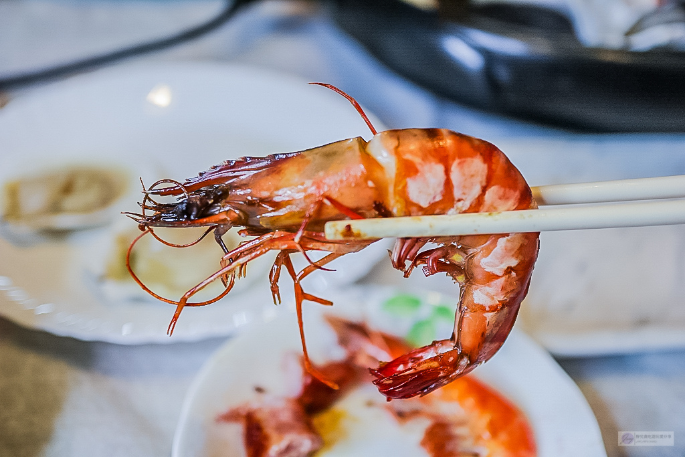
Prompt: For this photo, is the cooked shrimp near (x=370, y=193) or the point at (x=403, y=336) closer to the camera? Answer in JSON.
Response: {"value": "cooked shrimp near (x=370, y=193)"}

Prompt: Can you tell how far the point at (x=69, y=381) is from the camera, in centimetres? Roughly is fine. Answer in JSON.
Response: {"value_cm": 26}

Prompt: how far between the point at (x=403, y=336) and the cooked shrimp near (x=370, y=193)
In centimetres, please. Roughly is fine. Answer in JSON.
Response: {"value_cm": 9}

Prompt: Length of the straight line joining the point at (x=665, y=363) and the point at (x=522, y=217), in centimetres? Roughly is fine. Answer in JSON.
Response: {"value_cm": 13}

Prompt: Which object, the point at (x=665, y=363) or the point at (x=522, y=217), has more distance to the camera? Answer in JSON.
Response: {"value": "point at (x=665, y=363)"}

